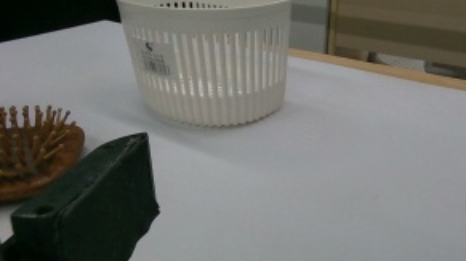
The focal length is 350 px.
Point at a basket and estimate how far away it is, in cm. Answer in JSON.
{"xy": [208, 31], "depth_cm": 25.3}
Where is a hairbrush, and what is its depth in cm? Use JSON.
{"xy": [7, 151], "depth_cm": 21.8}
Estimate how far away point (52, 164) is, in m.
0.225
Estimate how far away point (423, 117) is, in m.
0.318
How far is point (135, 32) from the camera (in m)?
0.278
